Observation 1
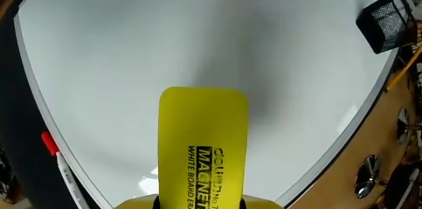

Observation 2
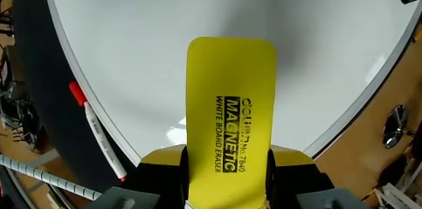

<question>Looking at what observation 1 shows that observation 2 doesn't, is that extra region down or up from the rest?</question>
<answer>Up</answer>
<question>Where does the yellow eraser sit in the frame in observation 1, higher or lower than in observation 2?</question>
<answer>Lower</answer>
